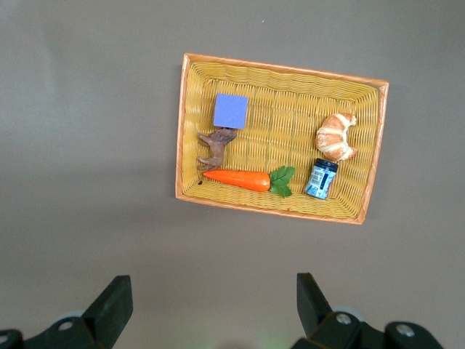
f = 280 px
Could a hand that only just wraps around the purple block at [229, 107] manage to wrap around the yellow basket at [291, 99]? No
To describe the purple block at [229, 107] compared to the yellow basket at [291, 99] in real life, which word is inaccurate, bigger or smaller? Bigger
